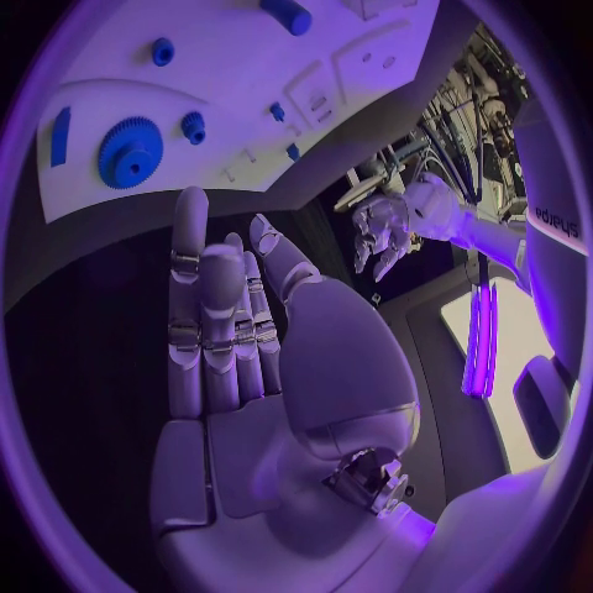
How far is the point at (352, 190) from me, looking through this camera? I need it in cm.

That's 141.8 cm.

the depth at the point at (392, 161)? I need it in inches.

About 40.2 in.

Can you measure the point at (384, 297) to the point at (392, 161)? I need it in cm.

Roughly 196.6 cm in a straight line.

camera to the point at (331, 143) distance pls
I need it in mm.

It's about 323 mm away.

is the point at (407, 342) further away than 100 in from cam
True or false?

False.

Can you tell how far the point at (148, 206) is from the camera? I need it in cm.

Its depth is about 16.5 cm.

